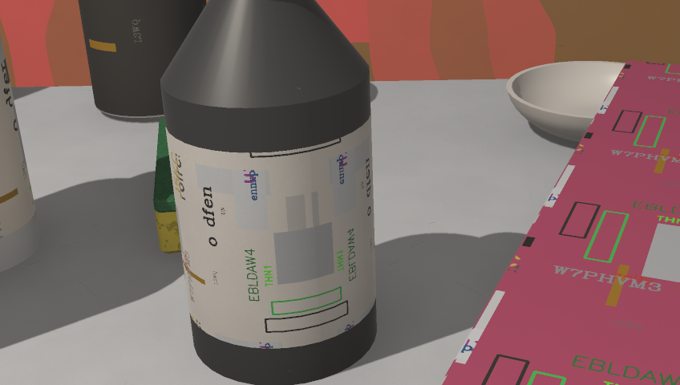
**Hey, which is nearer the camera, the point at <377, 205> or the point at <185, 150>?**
The point at <185, 150>

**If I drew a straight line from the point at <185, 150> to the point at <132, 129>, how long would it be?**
Approx. 26.4 cm

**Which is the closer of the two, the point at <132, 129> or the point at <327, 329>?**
The point at <327, 329>

